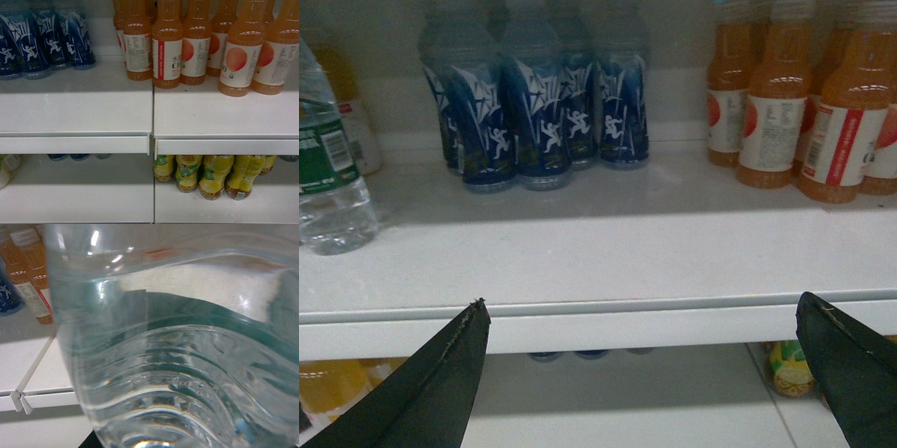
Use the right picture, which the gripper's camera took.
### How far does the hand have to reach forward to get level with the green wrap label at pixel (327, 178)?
about 8.6 inches

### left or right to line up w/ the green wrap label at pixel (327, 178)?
left

